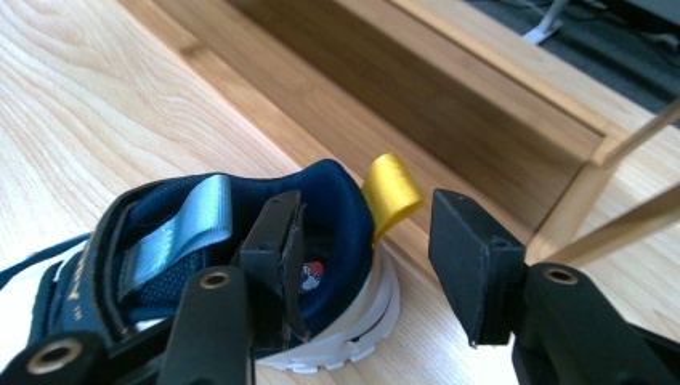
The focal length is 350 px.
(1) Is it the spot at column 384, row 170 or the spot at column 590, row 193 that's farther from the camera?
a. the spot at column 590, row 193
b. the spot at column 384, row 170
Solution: a
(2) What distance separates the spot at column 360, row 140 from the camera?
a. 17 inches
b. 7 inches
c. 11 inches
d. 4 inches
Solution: c
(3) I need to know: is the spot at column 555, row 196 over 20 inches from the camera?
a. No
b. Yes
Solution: a
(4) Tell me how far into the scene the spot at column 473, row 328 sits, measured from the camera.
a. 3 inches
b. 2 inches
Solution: a
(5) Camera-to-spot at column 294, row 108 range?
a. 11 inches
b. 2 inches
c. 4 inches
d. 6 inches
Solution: a
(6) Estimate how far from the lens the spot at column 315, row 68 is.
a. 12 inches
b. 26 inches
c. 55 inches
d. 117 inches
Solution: a
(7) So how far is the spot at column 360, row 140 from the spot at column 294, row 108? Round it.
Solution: 2 inches
